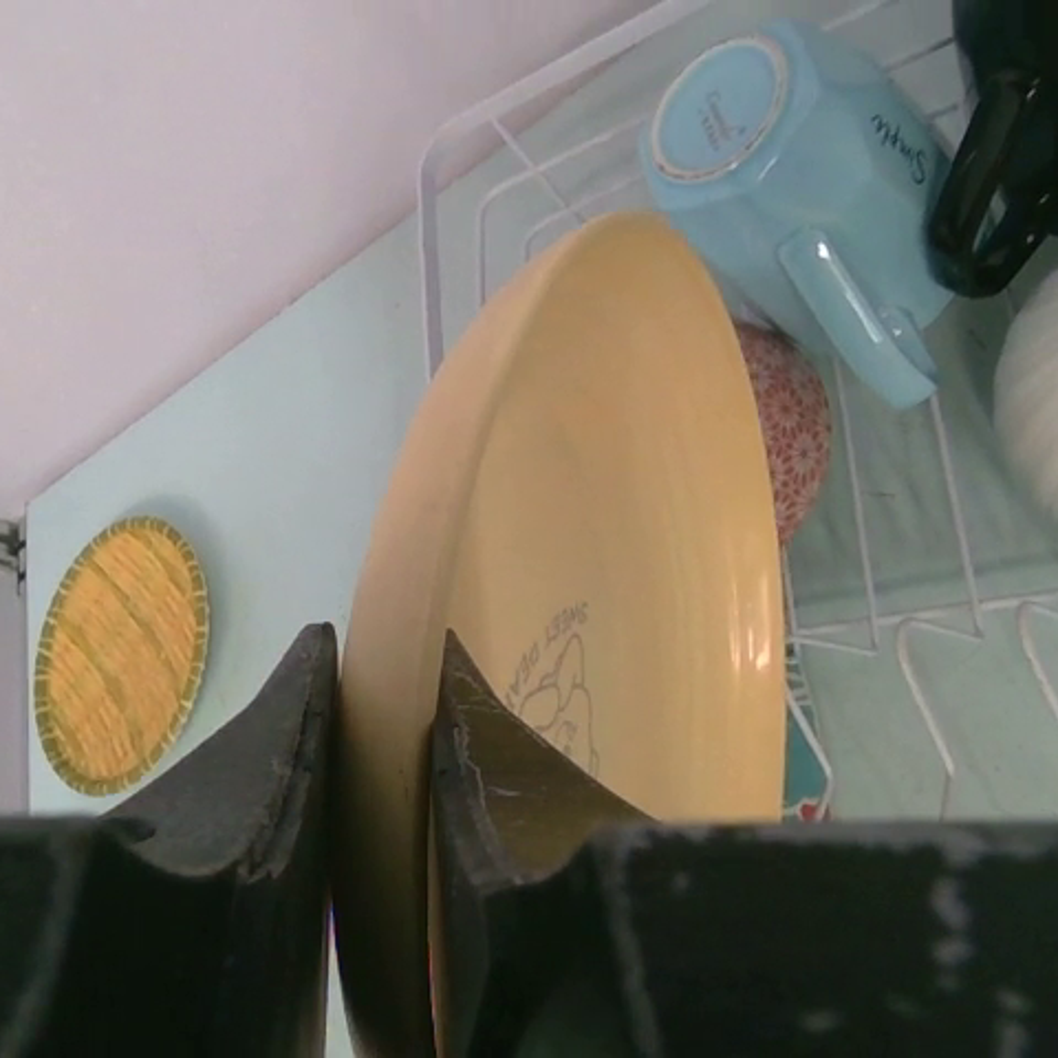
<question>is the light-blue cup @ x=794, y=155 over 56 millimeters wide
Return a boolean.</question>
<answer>True</answer>
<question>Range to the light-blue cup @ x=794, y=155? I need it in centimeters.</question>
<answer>Roughly 27.7 centimeters.</answer>
